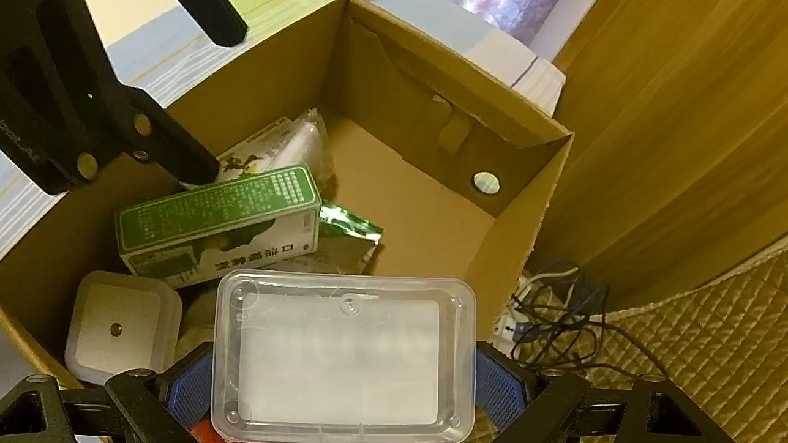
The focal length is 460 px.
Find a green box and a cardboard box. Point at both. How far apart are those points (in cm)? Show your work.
Green box: pixel (191, 237), depth ≈ 23.3 cm
Cardboard box: pixel (415, 118), depth ≈ 38.1 cm
Difference across the image ≈ 17.4 cm
Depth difference = 38.1 − 23.3 = 14.8 cm
Straight-line distance = √(difference across the image² + depth difference²) = √(17.4² + 14.8²) = 22.8 cm
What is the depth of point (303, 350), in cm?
14.0
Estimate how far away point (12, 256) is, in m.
0.179
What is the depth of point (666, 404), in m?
0.071
